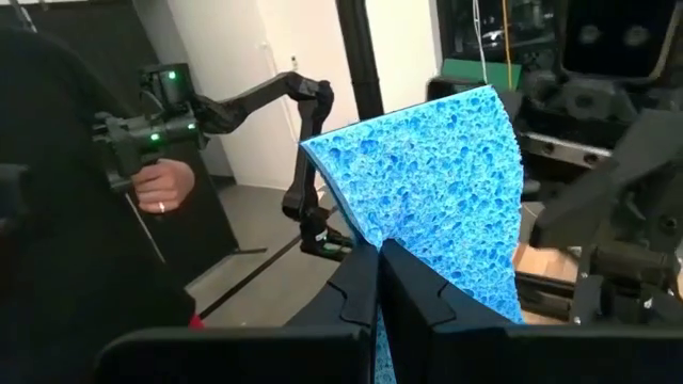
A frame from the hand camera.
closer to camera (point <271, 240> vs point <266, 207>): point <271, 240>
measured depth of point <467, 58> (m): 3.3
point <271, 240> ↔ point <622, 233> distance (m): 2.8
point <279, 226> distance from viewpoint (m): 3.0
point <524, 52> depth estimate (m): 3.1
larger camera distance point <555, 223> or point <622, 233>: point <622, 233>
distance between point <524, 52> and point <279, 226> (m): 2.7
